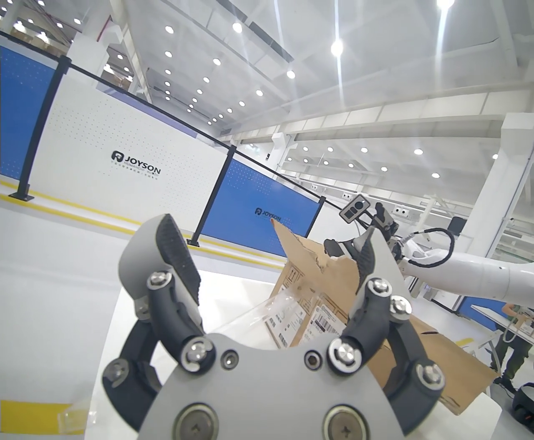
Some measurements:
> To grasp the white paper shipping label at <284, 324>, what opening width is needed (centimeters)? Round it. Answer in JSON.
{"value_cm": 5}
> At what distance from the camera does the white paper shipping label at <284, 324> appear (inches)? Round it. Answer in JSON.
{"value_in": 16}
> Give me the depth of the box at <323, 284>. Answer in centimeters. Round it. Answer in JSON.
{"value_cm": 34}
